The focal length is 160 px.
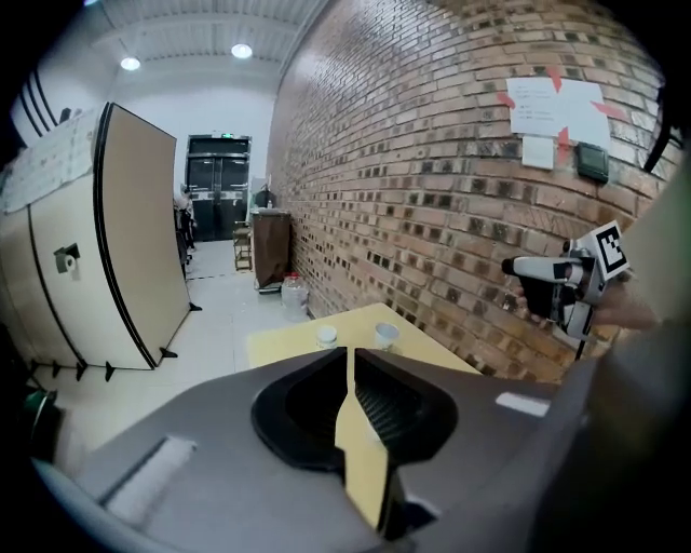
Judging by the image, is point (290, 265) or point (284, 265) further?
point (290, 265)

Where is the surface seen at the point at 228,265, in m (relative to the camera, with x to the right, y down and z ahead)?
(-2.285, -0.093, 2.737)

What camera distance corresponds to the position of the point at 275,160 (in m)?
2.816

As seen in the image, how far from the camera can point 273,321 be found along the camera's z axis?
1584mm

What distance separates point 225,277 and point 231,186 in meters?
3.361

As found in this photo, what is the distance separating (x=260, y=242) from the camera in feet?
5.416

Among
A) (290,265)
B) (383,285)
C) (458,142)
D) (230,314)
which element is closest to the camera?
(458,142)

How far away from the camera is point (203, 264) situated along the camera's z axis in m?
2.629

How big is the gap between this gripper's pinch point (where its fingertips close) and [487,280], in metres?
0.505

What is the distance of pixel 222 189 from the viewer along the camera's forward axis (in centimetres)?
380.2

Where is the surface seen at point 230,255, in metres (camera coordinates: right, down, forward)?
(-2.635, -0.329, 3.226)

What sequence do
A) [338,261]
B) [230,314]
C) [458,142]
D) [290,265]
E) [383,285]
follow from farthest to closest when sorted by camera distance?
[290,265] > [230,314] > [338,261] > [383,285] > [458,142]

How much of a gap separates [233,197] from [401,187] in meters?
5.313

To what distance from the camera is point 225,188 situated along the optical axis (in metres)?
3.830

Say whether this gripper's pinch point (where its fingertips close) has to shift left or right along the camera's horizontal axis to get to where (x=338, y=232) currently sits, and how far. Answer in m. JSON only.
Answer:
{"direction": "left", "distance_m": 0.066}

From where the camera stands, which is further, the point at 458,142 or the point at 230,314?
the point at 230,314

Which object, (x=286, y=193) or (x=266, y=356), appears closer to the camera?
(x=266, y=356)

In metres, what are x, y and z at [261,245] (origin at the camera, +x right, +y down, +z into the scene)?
(-0.937, -0.267, 1.664)

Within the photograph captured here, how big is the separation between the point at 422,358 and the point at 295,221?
6.134 ft

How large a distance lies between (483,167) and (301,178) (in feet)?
5.506

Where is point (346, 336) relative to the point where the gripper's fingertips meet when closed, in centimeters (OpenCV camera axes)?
(-1.2, 18.0, 43.7)

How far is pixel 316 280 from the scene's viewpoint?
147.4 cm

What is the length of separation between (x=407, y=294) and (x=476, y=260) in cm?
30.8

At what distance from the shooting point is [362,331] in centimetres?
58.4

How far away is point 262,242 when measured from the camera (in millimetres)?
1652

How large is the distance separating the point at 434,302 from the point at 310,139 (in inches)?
69.24

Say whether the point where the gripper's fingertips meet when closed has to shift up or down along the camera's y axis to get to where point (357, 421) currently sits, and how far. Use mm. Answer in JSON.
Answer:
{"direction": "down", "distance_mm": 283}
